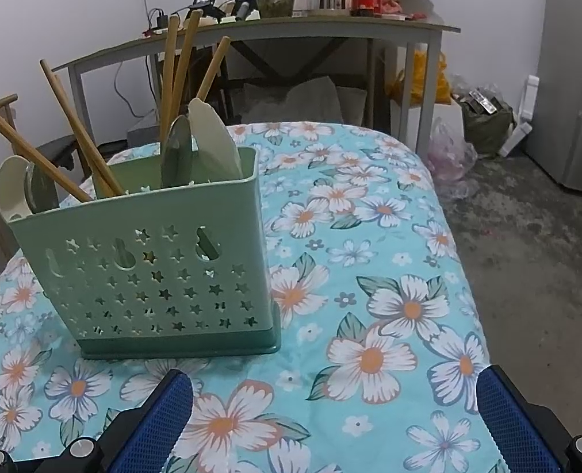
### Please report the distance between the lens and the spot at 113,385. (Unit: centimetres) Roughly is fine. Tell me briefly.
Its depth is about 23 centimetres.

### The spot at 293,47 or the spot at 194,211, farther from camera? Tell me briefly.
The spot at 293,47 is further away.

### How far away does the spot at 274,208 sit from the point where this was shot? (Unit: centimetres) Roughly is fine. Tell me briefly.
The depth is 41 centimetres.

